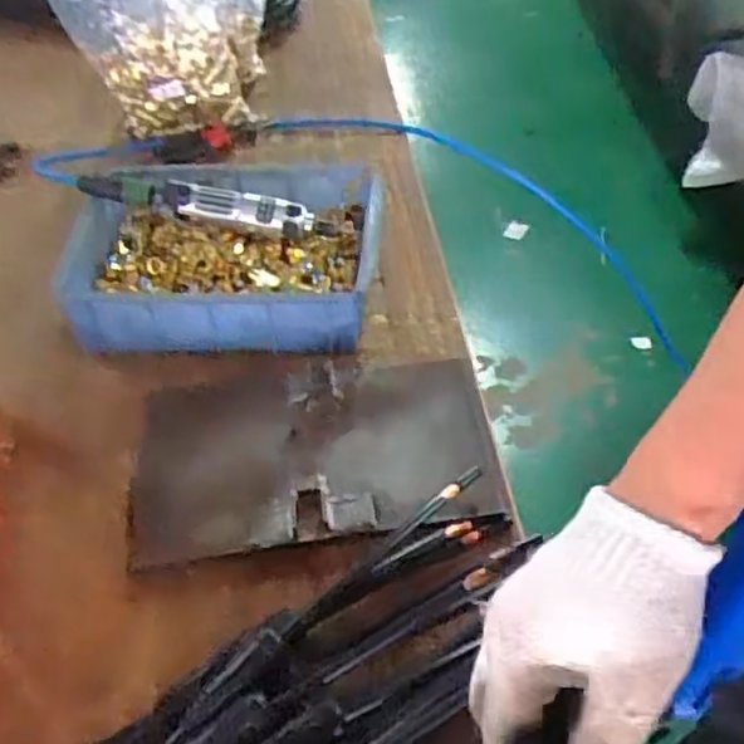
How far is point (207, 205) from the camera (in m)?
0.802
